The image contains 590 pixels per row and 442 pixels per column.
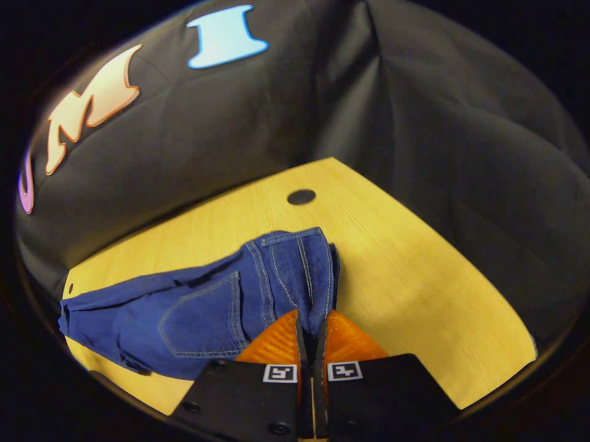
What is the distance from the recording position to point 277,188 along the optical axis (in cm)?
43.0

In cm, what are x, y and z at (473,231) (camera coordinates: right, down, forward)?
(57.0, 3.2, 43.7)

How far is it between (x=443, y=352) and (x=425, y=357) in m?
0.02

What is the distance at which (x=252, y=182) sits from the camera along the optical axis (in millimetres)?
480

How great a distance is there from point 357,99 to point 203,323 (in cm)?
66.6

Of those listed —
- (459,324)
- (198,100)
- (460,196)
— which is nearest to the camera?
(459,324)

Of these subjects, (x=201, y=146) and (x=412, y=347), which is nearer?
(x=412, y=347)

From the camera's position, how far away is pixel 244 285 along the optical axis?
213 millimetres

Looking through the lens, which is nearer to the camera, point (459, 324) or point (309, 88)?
point (459, 324)

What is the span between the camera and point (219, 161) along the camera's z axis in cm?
41.7

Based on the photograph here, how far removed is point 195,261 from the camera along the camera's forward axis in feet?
0.96

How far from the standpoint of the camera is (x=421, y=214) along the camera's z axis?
0.60 metres

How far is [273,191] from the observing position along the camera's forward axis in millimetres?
423

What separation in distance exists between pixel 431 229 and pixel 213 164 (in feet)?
1.51

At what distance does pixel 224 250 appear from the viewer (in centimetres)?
30.2

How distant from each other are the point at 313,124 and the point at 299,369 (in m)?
0.54

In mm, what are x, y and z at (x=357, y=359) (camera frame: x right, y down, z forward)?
(28, 75, 68)
